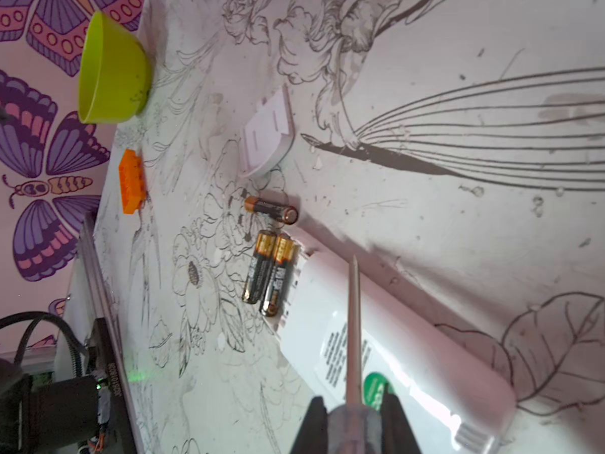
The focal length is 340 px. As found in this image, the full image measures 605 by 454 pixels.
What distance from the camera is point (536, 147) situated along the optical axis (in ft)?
0.333

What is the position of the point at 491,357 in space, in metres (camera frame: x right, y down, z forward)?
(0.065, 0.042, 0.109)

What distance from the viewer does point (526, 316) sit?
101mm

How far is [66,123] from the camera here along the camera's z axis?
55.2cm

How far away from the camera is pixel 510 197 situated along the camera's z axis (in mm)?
107

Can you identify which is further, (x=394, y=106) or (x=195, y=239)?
(x=195, y=239)

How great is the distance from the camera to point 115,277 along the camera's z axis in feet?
1.546

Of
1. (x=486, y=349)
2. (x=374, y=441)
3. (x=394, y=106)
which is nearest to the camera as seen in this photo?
(x=374, y=441)

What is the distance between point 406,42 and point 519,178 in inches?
3.04

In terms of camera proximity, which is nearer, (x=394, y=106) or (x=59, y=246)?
(x=394, y=106)

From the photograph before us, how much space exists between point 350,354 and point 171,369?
0.853ft

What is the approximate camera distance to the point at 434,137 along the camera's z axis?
0.131 m

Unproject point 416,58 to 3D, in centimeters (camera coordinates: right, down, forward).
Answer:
(4.9, -6.8, 13.9)

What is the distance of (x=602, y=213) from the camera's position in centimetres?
8.7

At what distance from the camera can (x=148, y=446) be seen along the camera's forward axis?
0.350 meters

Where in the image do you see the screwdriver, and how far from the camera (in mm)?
(351,325), 116 mm

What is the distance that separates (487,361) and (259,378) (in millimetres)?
144

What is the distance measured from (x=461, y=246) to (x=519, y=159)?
1.36 inches
